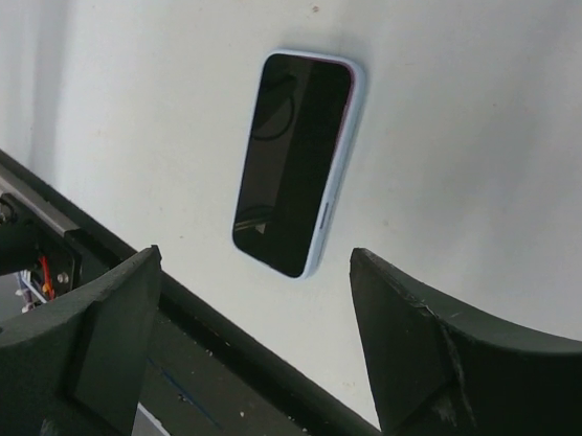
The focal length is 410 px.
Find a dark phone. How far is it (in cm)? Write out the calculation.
Location: (294, 159)
Edge pixels: (273, 268), (319, 54)
Apparent span = sqrt((319 - 273)^2 + (268 - 54)^2) = 219 px
Actual span: about 14.7 cm
Depth = focal length * actual span / apparent span = 410 * 14.7 / 219 = 27.5 cm
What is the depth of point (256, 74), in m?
0.296
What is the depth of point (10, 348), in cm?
6.0
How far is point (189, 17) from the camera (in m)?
0.328
